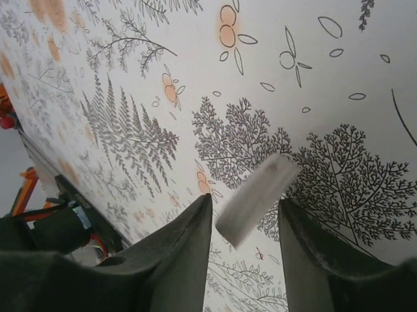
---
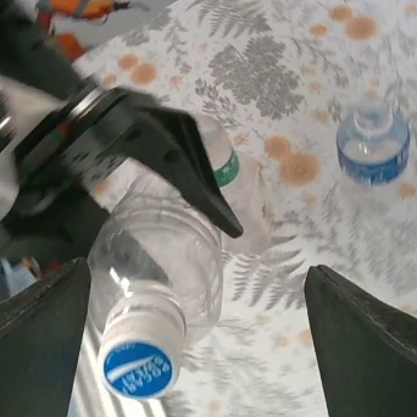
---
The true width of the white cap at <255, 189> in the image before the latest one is 1.5 centimetres.
